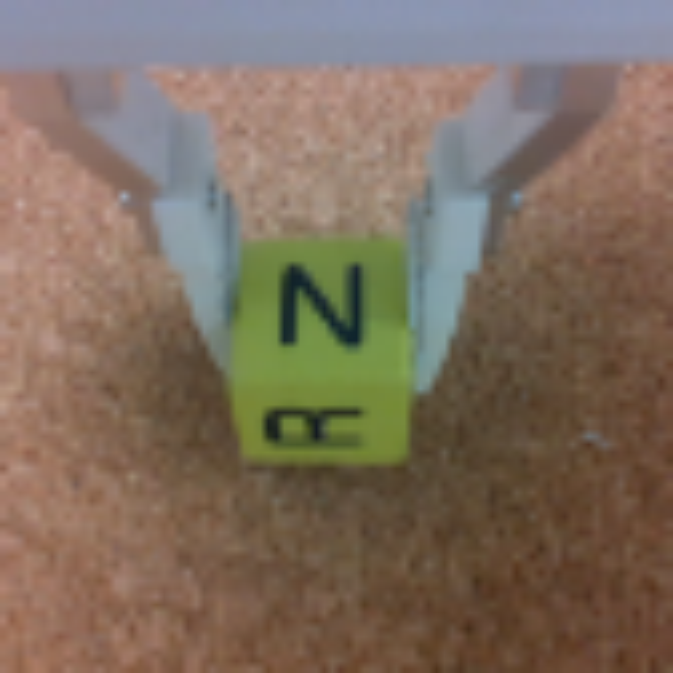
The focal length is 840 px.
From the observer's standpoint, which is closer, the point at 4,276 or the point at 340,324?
the point at 340,324

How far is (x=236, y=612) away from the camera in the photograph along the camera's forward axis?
0.176 m

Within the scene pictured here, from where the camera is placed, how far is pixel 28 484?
191 millimetres

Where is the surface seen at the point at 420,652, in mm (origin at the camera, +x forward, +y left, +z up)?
(172, -15, -64)

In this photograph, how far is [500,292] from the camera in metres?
0.213

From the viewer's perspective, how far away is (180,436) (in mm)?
196

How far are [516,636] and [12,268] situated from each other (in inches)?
6.01

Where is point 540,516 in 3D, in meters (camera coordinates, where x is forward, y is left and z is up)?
(0.185, -0.043, -0.039)

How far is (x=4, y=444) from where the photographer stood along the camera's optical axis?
0.196 m

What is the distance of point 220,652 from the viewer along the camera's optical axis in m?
0.172

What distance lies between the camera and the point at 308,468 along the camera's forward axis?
19.1 cm

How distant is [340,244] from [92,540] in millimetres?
84

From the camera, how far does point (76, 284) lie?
8.57 inches

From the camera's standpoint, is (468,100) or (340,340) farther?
(468,100)

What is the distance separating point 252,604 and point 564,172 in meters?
0.140

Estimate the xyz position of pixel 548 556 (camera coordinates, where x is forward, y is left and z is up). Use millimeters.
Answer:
(181, -44, -47)

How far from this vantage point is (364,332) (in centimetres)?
17.0

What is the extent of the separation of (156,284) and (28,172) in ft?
0.182

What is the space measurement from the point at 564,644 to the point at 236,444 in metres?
0.082

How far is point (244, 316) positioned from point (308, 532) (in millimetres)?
50

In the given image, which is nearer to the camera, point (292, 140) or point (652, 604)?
point (652, 604)
